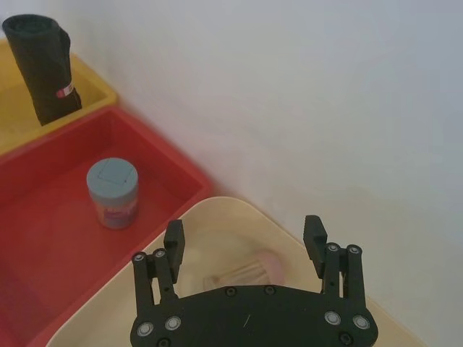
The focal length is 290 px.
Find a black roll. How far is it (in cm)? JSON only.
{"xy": [39, 43], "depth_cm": 27.1}
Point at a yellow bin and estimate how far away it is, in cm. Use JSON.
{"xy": [19, 126], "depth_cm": 38.5}
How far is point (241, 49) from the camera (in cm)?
23.4
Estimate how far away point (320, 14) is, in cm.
18.3
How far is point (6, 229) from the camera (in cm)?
30.9
